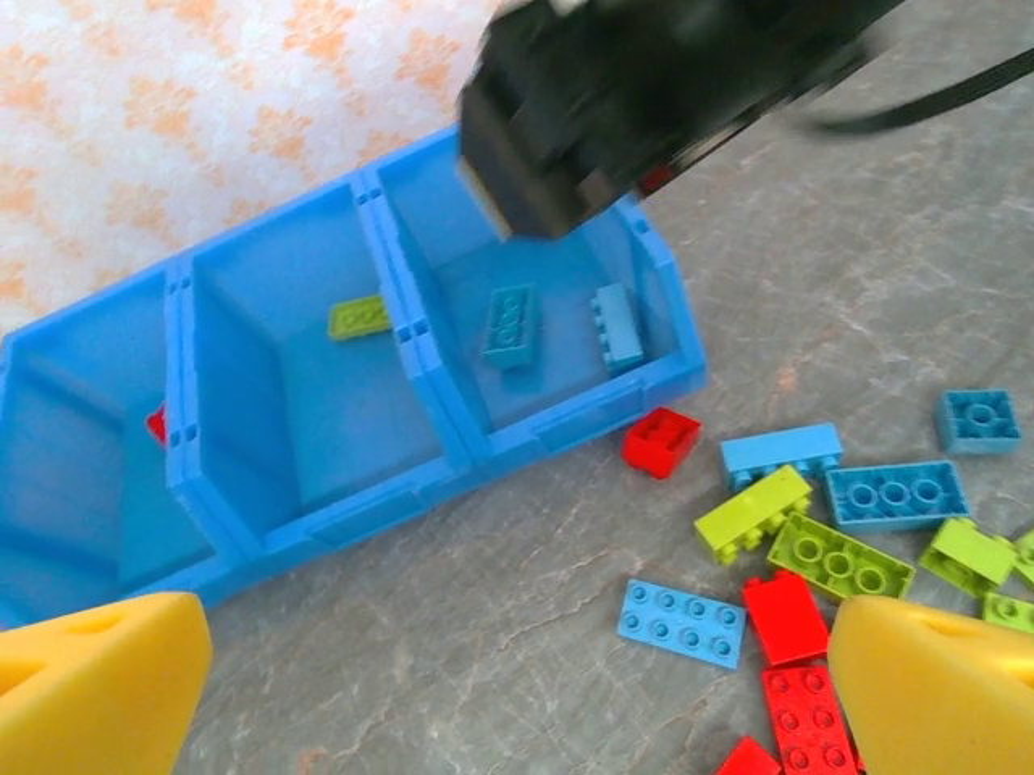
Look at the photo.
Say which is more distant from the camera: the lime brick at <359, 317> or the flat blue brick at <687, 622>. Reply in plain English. Between the flat blue brick at <687, 622> and the lime brick at <359, 317>, the one that lies farther from the camera is the lime brick.
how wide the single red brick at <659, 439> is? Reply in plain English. A gripper closing on the single red brick at <659, 439> needs an opening of about 3.9 cm.
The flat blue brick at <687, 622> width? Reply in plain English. The width across the flat blue brick at <687, 622> works out to 3.2 cm.
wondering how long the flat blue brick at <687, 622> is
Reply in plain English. The span of the flat blue brick at <687, 622> along its longest direction is 6.4 cm.
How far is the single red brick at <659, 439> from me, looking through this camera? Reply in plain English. From the lens, the single red brick at <659, 439> is about 39.5 cm away.
